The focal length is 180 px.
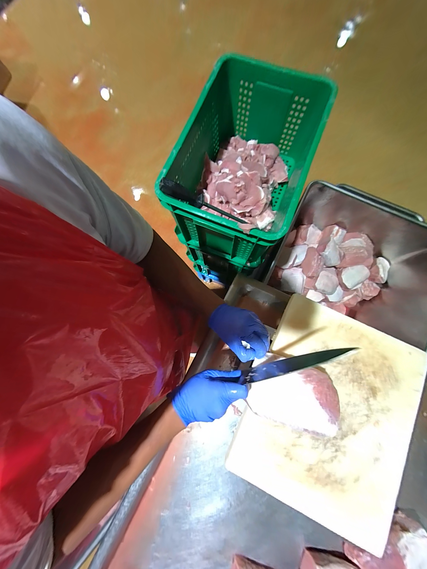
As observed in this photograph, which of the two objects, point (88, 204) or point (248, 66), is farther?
point (248, 66)

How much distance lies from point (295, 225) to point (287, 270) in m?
0.353

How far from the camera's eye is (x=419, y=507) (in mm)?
474

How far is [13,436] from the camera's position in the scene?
0.123 m

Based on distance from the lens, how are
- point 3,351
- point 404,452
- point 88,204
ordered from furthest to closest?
point 404,452 > point 88,204 > point 3,351

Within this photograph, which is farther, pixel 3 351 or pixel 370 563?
pixel 370 563

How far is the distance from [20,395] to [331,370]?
0.469 metres

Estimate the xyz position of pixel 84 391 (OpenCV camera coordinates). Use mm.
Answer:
(-120, 100, 169)

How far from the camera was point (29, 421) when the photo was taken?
0.131 meters

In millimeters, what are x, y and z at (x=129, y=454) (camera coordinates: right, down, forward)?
(-132, 267, 283)

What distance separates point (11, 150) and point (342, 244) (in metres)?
1.247

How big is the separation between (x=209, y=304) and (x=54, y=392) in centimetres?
27.6

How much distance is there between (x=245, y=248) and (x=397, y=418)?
1.696 ft

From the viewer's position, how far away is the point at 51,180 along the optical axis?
0.156m

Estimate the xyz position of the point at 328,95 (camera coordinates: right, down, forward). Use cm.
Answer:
(33.0, -54.3, 51.9)

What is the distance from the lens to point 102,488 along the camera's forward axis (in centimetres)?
25.7

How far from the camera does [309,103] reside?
22.88 inches

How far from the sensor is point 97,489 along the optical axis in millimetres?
255

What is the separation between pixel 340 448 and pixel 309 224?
1.056m

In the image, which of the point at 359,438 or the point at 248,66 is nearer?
the point at 359,438

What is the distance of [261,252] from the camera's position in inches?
22.33

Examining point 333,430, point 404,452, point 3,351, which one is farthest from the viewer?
point 404,452

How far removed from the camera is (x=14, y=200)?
4.75 inches
